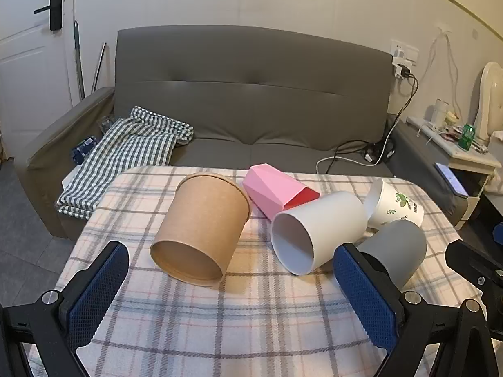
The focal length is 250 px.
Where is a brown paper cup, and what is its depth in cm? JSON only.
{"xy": [195, 242], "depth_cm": 19.9}
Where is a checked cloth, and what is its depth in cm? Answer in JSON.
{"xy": [274, 346], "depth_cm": 18.3}
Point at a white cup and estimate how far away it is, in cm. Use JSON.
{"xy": [308, 224], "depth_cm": 22.7}
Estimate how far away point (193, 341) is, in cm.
18.5
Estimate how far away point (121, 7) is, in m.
0.860
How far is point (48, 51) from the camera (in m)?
0.958
